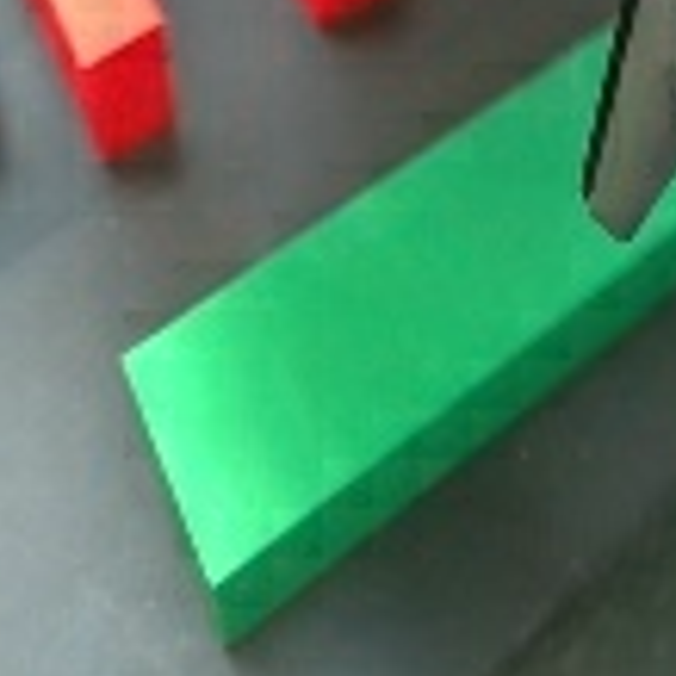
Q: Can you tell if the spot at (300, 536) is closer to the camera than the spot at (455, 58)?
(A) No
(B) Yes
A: (B) Yes
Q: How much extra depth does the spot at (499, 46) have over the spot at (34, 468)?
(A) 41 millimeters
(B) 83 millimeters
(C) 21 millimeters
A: (A) 41 millimeters
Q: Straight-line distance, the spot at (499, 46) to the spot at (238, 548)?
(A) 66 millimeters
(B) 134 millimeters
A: (B) 134 millimeters
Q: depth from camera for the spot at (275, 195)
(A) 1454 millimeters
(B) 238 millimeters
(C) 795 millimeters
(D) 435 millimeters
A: (B) 238 millimeters
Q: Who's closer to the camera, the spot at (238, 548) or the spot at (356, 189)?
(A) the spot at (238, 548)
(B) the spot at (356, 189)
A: (A) the spot at (238, 548)
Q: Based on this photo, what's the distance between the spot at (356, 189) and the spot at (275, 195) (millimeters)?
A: 20 millimeters
